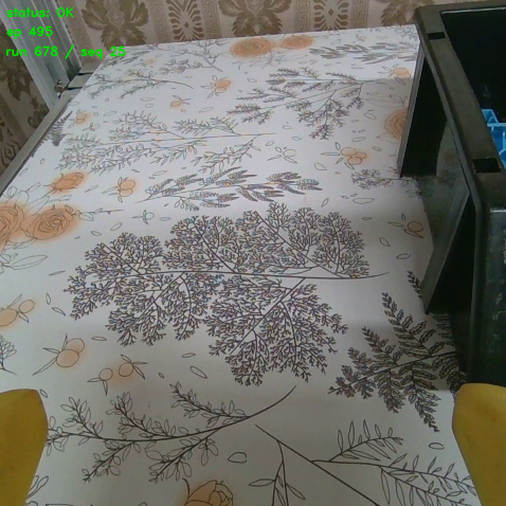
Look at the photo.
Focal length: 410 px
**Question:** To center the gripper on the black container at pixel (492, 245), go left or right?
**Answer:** right

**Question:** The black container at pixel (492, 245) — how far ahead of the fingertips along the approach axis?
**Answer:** 3.9 cm

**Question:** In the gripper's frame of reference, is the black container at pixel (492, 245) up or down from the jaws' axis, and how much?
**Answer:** 2.3 cm up

